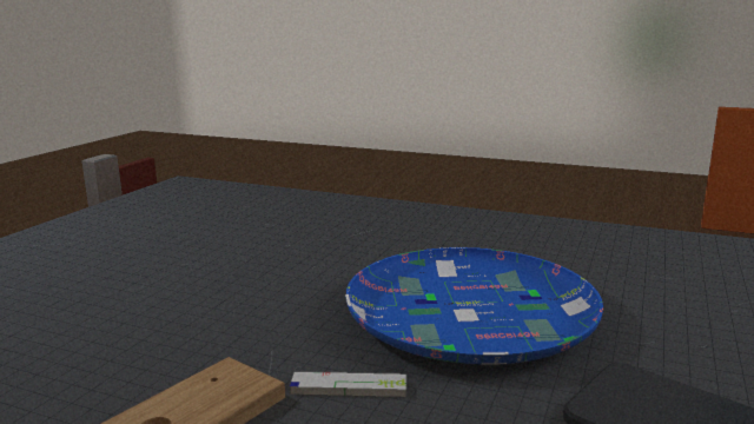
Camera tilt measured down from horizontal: 17°
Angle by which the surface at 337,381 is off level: 1°
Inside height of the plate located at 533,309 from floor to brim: 17 mm
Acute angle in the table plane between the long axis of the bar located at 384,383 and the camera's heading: 87°
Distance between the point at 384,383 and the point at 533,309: 161 mm
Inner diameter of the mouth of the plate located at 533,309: 189 mm
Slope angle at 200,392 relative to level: 0°
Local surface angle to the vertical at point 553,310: 90°
